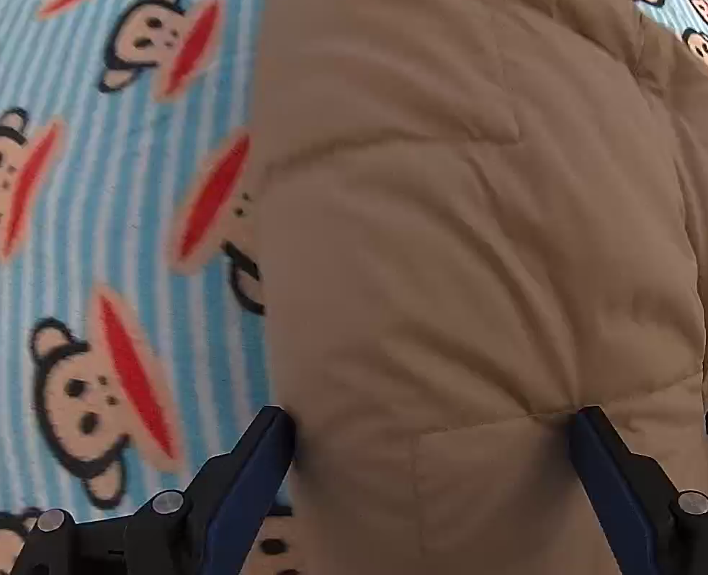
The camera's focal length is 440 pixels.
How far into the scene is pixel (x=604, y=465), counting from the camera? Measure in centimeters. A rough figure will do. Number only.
8

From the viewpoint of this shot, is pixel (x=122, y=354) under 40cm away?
yes

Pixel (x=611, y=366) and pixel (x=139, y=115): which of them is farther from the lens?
pixel (x=139, y=115)

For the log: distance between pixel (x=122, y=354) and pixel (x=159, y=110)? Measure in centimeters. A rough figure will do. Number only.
12

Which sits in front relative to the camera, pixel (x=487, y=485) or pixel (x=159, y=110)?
pixel (x=487, y=485)

